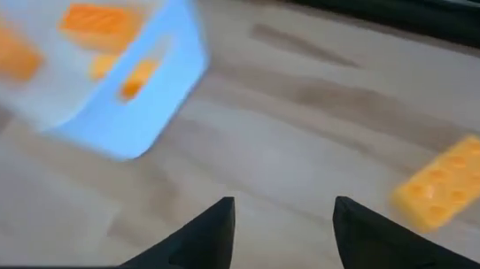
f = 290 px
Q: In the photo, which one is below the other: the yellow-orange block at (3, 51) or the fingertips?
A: The fingertips.
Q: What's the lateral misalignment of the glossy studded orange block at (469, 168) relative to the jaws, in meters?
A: 0.119 m right.
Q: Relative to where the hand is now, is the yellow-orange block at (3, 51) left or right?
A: Left.
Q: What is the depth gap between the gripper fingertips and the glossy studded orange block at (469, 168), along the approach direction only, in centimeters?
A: 6.6 cm.
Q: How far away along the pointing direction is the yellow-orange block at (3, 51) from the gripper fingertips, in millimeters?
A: 163 mm.
